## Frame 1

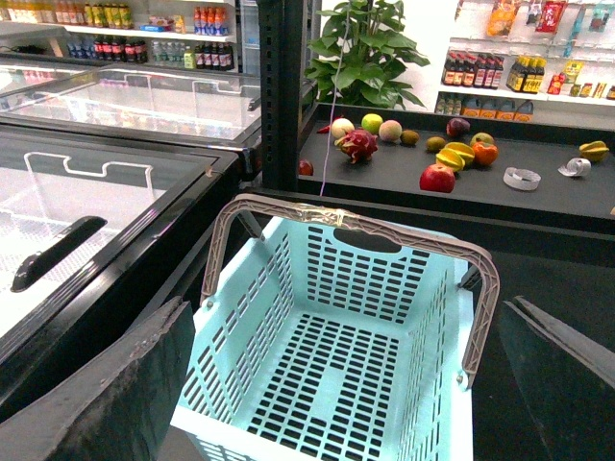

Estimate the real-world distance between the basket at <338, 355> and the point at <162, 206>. 40.3 centimetres
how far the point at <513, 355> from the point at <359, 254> 51.9 centimetres
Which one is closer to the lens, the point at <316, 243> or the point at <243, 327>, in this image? The point at <243, 327>
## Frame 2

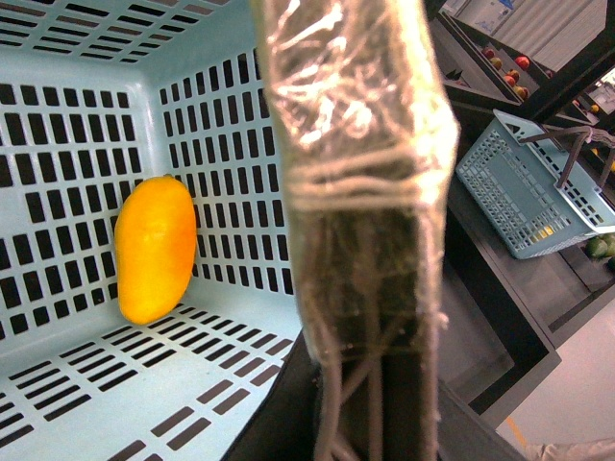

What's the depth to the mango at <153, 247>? 28.8 centimetres
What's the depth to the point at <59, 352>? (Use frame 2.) 26.8 centimetres
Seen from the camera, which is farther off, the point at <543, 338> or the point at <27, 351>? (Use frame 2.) The point at <543, 338>
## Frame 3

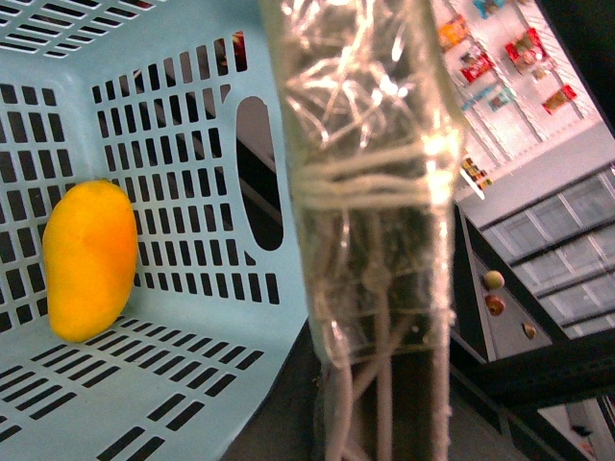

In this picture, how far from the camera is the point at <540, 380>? 82.2 centimetres
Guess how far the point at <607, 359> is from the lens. 76.3 centimetres
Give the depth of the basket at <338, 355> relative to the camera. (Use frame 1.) 61.0 centimetres
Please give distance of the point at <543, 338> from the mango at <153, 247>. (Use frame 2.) 71.3 centimetres
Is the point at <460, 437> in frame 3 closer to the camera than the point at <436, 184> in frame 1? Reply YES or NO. YES
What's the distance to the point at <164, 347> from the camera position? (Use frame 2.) 26.4 centimetres
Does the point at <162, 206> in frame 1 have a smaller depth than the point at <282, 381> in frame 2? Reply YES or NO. NO
